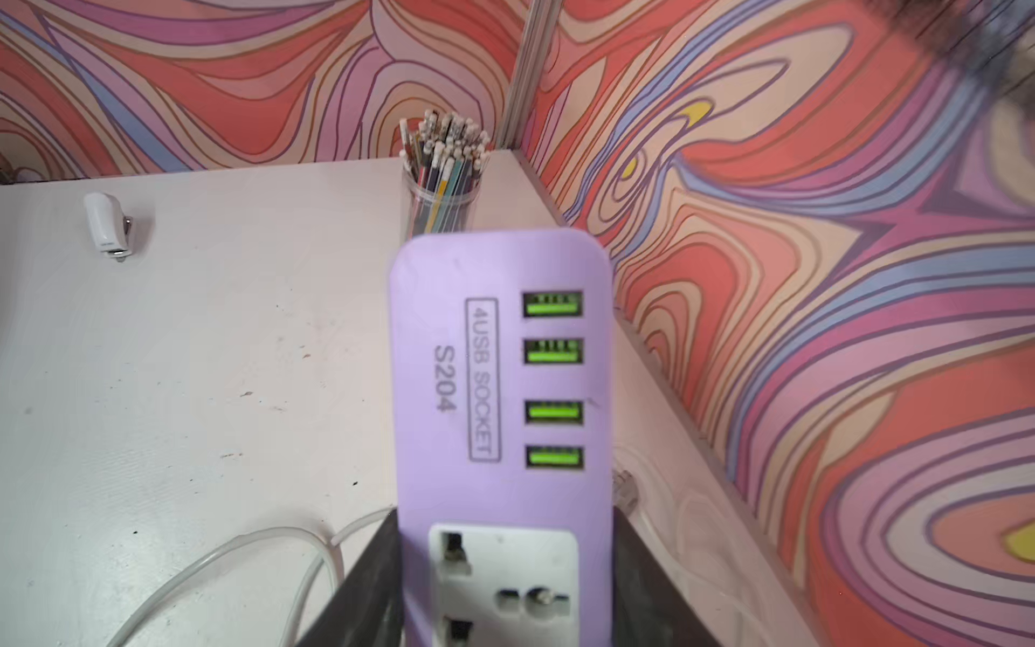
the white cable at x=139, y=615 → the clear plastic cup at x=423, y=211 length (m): 0.377
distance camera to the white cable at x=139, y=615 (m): 0.262
